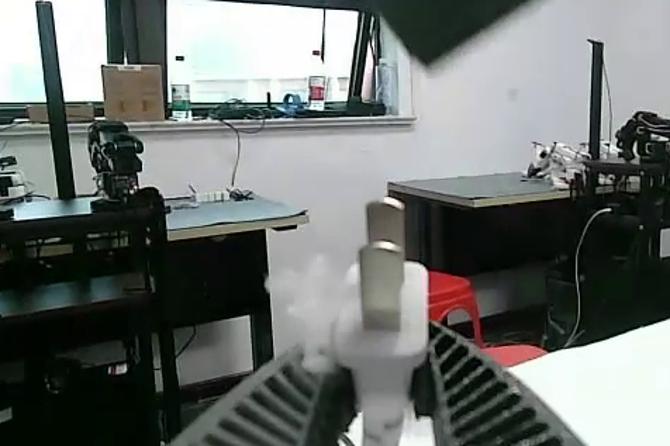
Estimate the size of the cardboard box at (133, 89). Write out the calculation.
Physical size ≈ 13.3 cm
Endpoints: (133, 65), (133, 121)
Apparent size = 121 - 65 = 56 px
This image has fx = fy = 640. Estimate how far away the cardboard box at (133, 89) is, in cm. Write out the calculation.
Depth = focal length * physical size / apparent size = 640 * 13.3 / 56 = 152.0 cm
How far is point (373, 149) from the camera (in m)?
1.861
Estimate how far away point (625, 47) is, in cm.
216.5
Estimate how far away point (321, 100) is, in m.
1.880
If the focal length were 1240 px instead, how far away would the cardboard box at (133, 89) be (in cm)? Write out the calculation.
Depth = focal length * physical size / apparent size = 1240 * 13.3 / 56 = 294.5 cm
